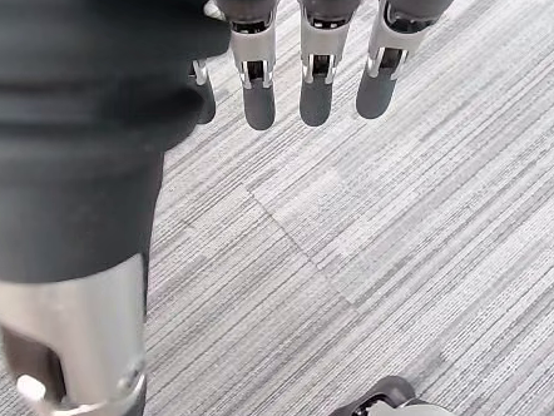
- pixel (x=552, y=366) z-depth: 55.5cm
- viewer distance to pixel (x=10, y=105): 4.9cm
- camera range to pixel (x=53, y=41): 4.7cm
- pixel (x=166, y=129) observed depth: 6.3cm
- 3D distance between pixel (x=93, y=387) and pixel (x=34, y=295): 2.6cm
- pixel (x=34, y=295) z distance from camera: 6.4cm
- lens-to-pixel (x=345, y=24) distance: 14.7cm
